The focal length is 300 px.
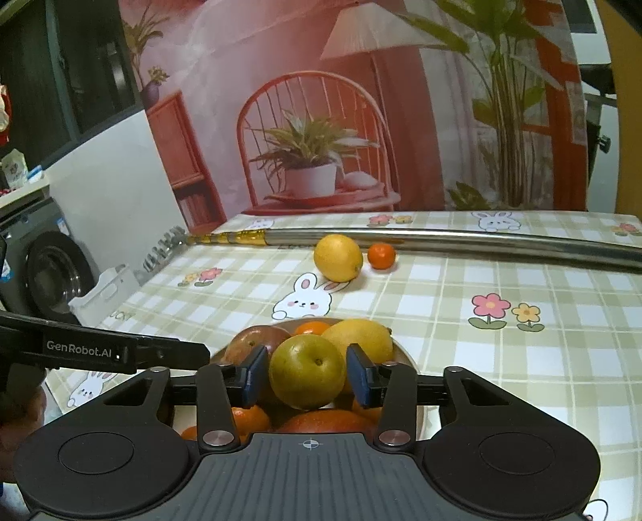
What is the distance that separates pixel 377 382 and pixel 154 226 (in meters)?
1.515

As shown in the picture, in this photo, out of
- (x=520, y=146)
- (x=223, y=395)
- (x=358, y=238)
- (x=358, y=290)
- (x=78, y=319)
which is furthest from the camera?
(x=78, y=319)

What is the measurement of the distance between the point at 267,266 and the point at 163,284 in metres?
0.209

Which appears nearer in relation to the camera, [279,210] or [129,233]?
[279,210]

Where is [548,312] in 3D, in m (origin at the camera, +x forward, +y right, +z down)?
(0.222, 0.235, 0.031)

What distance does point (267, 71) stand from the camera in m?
0.610

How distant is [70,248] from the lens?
114.5 cm

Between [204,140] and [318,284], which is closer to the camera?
[318,284]

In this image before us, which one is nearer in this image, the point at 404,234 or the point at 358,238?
the point at 404,234

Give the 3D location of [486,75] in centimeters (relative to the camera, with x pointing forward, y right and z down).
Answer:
(43.9, 37.9, -43.3)

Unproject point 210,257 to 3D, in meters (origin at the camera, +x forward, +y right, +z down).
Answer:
(0.548, -0.185, -0.043)

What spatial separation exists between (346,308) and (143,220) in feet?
4.487

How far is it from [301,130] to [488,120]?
45.2 centimetres

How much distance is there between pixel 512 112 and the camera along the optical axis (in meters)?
0.458

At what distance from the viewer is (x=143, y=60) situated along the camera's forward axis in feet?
2.192

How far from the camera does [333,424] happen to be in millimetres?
131

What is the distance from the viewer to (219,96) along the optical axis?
2.259ft

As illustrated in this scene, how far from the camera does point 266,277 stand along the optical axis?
16.87 inches

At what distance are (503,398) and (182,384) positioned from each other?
0.098 m

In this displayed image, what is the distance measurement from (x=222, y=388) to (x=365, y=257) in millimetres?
341

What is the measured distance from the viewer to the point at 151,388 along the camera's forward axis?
0.245 feet

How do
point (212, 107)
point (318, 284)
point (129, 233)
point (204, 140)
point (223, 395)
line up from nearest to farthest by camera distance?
1. point (223, 395)
2. point (318, 284)
3. point (212, 107)
4. point (204, 140)
5. point (129, 233)

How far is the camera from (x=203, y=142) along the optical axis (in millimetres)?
789
